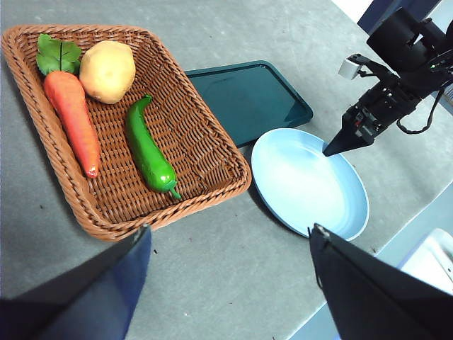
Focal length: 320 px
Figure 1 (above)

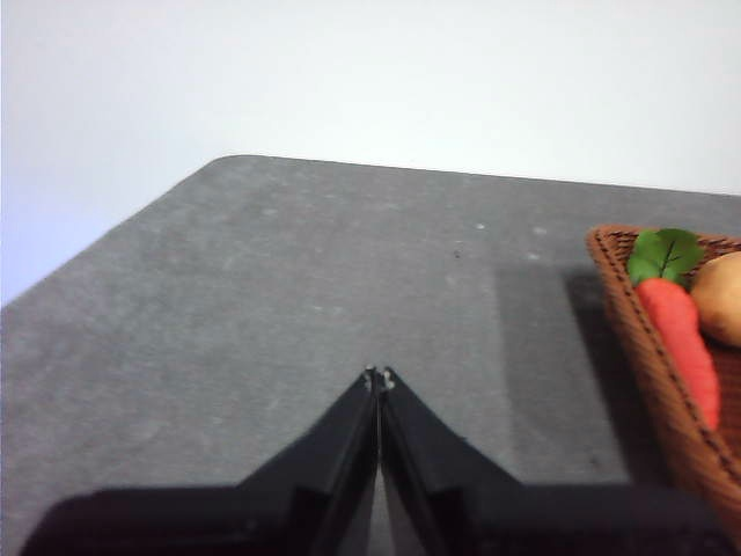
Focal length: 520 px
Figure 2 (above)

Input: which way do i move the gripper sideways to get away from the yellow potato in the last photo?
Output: left
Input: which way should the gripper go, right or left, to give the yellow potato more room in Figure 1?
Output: right
